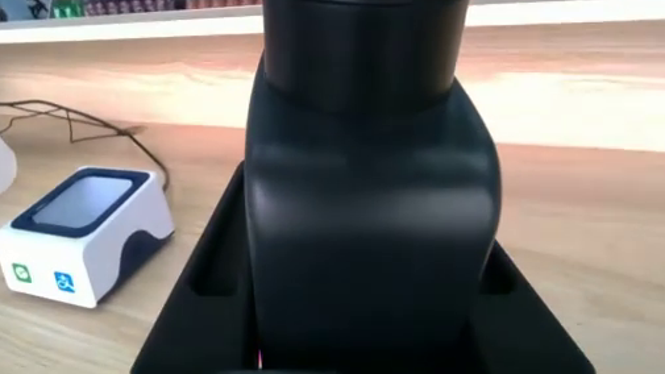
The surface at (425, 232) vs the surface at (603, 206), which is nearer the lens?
Closer: the surface at (425, 232)
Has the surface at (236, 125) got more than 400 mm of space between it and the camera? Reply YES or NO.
YES.
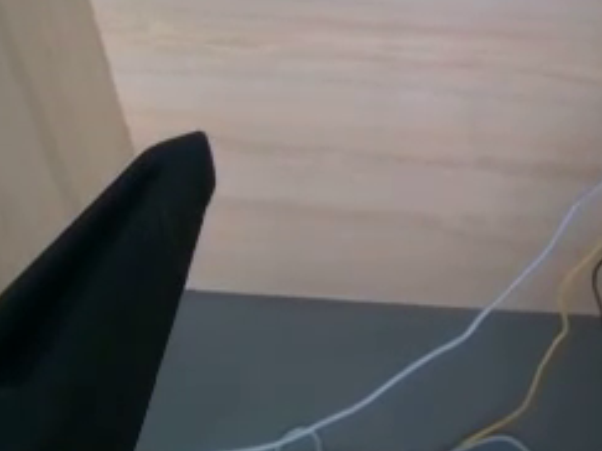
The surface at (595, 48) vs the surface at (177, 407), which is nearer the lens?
Closer: the surface at (595, 48)
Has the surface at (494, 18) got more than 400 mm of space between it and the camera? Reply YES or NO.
YES.
